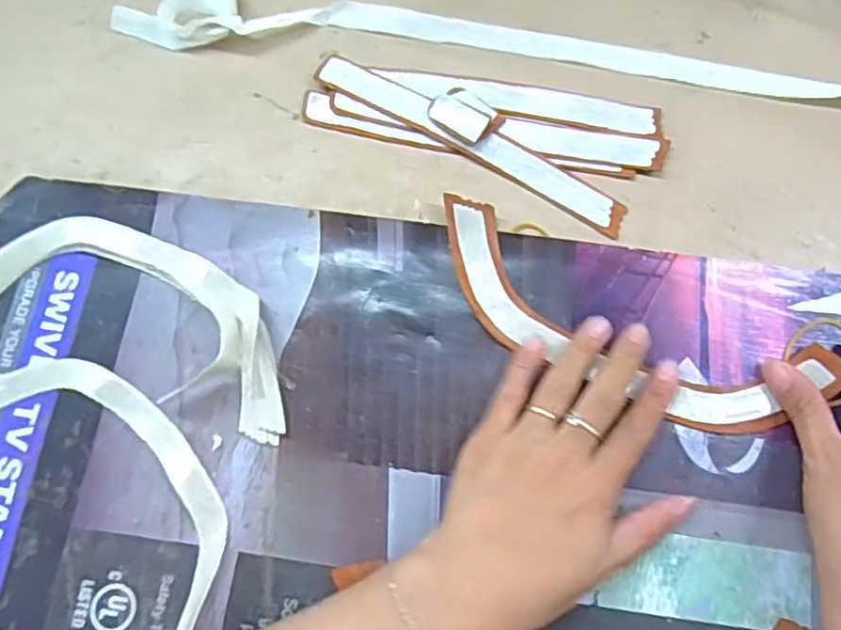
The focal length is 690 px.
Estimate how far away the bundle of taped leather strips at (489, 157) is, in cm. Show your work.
Edges: (322, 62), (622, 222)
Actual size ≈ 20.1 cm
Size in pixels = √((622 − 322)² + (222 − 62)²) = 340 px
Depth = focal length × actual size ÷ size in pixels = 690 × 20.1 ÷ 340 = 40.8 cm
